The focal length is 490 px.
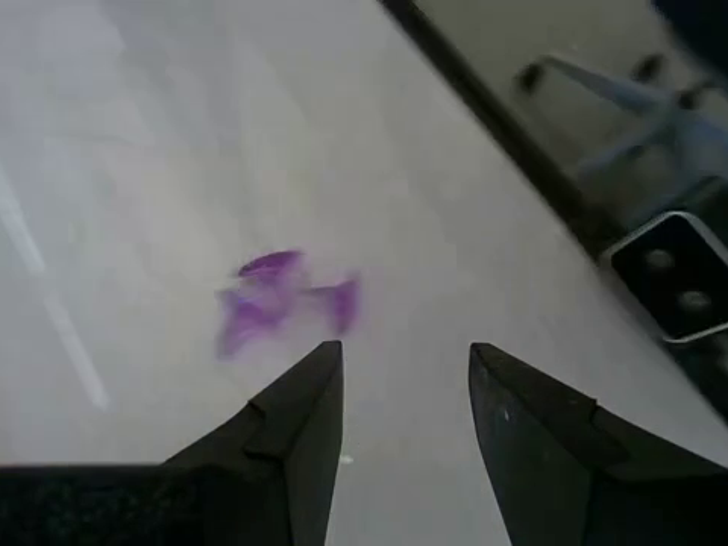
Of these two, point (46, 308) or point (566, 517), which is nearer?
point (566, 517)

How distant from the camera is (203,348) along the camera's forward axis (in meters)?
0.168

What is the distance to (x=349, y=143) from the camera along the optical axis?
20.5cm

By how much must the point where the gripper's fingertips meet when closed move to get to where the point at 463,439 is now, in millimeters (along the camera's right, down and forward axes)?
(24, 38, 61)

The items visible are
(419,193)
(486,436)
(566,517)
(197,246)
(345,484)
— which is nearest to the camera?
(566,517)

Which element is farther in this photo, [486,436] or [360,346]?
[360,346]

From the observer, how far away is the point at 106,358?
0.532ft

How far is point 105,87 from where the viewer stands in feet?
0.650

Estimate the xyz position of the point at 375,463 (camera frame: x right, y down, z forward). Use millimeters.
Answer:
(4, 64, 163)

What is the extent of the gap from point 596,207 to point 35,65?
0.239 metres

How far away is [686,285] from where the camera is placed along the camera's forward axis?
168 mm

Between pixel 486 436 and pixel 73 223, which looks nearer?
pixel 486 436

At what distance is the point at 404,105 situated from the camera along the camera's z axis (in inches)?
8.51

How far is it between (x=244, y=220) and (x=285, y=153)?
34 millimetres

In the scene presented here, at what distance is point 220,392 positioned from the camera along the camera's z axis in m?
0.164

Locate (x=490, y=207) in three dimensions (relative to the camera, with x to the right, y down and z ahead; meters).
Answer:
(0.053, -0.027, 0.205)

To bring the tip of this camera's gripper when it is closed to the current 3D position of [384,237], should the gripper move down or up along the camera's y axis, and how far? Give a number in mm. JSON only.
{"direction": "up", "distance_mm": 34}

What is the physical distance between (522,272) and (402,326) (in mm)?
55

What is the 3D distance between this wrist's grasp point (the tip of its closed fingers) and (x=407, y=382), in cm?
6.7

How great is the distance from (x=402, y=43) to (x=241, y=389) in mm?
170

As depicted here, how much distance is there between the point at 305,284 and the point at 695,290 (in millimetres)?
135

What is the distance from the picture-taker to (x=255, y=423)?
0.223 ft

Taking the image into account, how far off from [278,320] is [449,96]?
0.128 metres

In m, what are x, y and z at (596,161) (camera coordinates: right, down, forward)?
(0.105, -0.050, 0.220)

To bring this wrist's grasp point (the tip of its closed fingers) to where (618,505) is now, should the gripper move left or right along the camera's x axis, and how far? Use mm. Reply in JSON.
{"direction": "right", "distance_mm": 19}

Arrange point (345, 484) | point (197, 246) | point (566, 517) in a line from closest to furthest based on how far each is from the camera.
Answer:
point (566, 517)
point (345, 484)
point (197, 246)

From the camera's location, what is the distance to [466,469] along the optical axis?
0.166 metres
